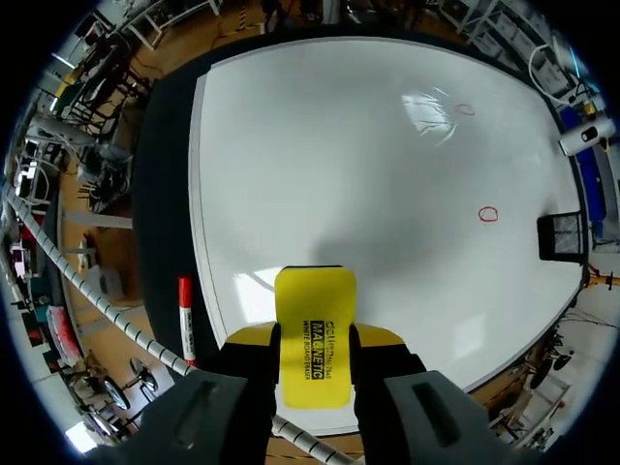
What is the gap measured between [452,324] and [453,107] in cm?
28.9

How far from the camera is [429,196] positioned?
194 mm

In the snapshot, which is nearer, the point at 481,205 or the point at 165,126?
the point at 481,205

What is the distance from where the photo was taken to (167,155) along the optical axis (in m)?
0.214

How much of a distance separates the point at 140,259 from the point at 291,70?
338 mm

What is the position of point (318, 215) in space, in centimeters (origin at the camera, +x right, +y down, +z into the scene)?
(0.3, -2.1, 19.9)

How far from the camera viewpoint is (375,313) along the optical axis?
19.4 cm

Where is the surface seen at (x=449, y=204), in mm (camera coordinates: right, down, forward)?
(152, -36, 192)

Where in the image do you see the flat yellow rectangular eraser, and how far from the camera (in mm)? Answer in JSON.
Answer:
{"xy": [316, 328], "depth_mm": 105}

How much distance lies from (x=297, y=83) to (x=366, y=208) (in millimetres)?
180

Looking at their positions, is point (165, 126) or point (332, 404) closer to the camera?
point (332, 404)

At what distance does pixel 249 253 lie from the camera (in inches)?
7.91

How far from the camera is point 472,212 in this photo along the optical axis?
19.0 centimetres

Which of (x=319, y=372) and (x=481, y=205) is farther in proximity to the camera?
(x=481, y=205)

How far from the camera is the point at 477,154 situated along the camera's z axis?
0.191 m

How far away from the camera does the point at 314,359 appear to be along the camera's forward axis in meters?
0.103

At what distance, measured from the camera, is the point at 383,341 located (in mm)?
83

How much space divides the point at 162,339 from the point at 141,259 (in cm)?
12.3
